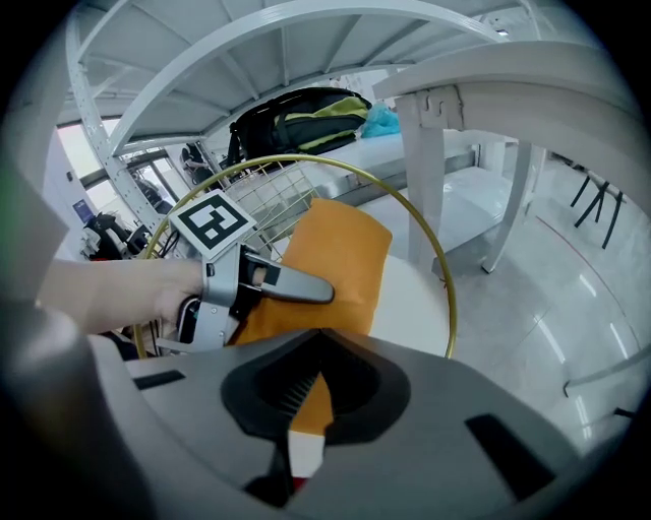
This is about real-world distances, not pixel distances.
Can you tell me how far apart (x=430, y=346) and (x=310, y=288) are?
196 mm

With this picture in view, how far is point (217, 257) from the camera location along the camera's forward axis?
0.386 ft

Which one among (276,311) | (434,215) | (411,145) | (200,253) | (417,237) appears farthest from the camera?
(417,237)

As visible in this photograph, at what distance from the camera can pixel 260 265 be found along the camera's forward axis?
0.480 feet

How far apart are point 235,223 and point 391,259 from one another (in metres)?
0.27

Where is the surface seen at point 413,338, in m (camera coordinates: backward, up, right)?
(-0.193, -0.123, 0.131)

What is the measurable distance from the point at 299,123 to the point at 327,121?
7.4 cm

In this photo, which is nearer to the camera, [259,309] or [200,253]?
[200,253]

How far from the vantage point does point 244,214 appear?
0.490 ft

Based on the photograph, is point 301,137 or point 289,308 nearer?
point 289,308

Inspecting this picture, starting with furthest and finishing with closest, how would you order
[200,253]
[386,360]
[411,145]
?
1. [411,145]
2. [200,253]
3. [386,360]

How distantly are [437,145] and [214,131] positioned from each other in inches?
39.71

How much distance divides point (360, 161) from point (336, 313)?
335mm

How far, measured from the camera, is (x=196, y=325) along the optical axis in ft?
0.35

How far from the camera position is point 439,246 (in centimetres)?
23.2

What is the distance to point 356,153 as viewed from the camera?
315 millimetres

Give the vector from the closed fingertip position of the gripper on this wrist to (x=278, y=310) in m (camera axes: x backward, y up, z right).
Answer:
(-0.046, -0.004, -0.042)

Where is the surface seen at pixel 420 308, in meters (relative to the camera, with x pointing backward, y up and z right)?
(-0.215, -0.083, 0.153)

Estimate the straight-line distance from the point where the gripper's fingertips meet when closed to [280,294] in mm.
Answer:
52

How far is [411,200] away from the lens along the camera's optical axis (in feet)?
0.89

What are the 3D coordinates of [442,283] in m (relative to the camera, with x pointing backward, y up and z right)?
(-0.223, -0.047, 0.202)

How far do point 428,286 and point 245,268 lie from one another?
0.895ft

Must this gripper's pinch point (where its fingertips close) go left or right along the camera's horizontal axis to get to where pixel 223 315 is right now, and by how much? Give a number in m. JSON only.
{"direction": "left", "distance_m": 0.087}

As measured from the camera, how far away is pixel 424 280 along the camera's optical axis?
0.24m

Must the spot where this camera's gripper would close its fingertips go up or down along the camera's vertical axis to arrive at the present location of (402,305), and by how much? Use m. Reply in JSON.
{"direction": "down", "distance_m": 0.027}

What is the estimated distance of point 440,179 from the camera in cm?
21.0

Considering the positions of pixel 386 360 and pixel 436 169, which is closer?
pixel 386 360
